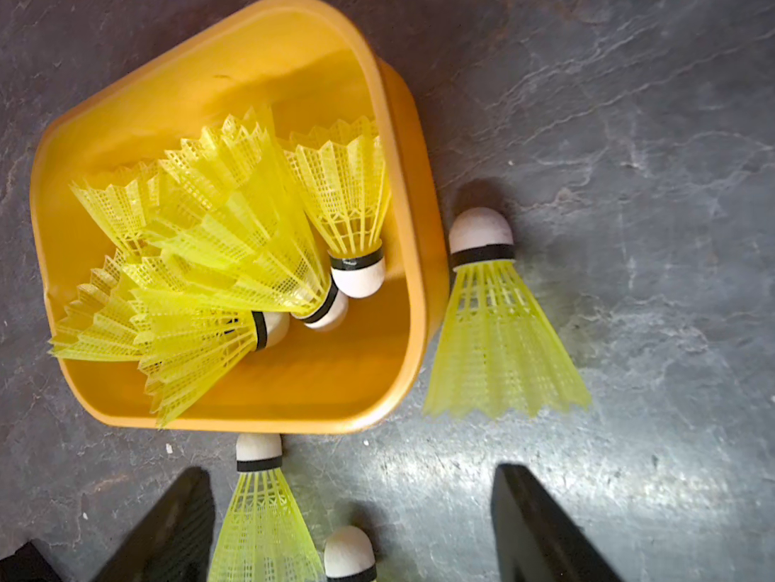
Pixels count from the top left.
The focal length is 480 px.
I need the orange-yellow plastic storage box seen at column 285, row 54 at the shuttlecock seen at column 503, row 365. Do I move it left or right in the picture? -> Right
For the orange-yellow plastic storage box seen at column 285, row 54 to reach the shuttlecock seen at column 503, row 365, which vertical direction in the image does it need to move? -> Down
